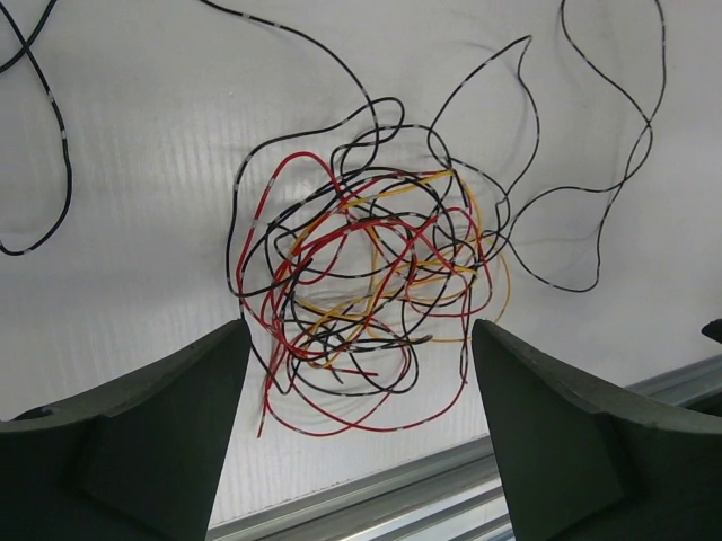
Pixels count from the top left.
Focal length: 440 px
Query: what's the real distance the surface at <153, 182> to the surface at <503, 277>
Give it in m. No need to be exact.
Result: ~0.21 m
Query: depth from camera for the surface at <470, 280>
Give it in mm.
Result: ~268 mm
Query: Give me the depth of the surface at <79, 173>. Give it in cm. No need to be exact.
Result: ~17 cm
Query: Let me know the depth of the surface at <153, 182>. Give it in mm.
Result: ~180 mm
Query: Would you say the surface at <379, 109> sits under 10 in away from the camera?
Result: yes
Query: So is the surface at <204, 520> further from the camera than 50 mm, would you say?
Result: yes
